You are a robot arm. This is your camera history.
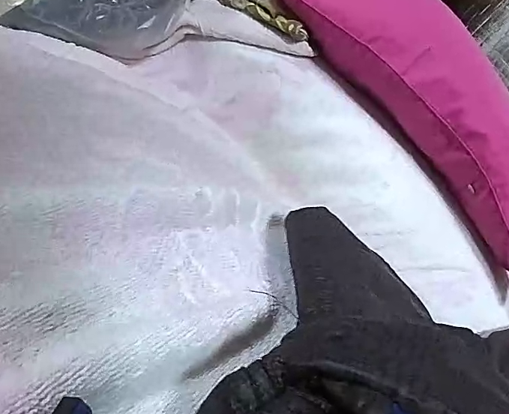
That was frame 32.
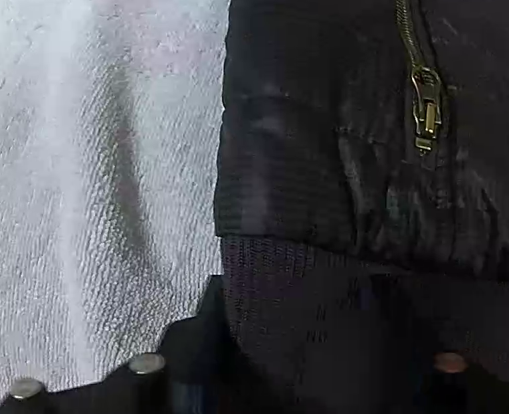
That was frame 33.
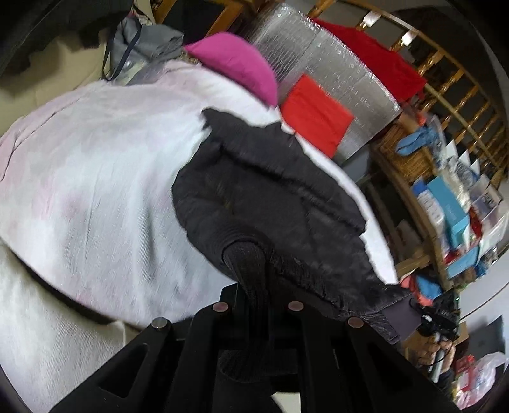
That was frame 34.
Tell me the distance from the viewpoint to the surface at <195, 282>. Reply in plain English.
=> It's roughly 212 millimeters from the lens.
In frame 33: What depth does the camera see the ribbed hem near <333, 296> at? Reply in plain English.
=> Estimated at 105 millimeters.
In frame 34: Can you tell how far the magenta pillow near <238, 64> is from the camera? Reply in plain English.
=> The magenta pillow near <238, 64> sits about 485 millimeters away.
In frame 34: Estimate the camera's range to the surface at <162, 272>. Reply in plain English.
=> Somewhere near 197 millimeters.
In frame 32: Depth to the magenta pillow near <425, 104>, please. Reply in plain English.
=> 388 millimeters, roughly.
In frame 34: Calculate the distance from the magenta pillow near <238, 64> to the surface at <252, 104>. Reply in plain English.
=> Straight line: 156 millimeters.
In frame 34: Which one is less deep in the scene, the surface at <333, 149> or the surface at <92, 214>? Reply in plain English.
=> The surface at <92, 214> is closer.
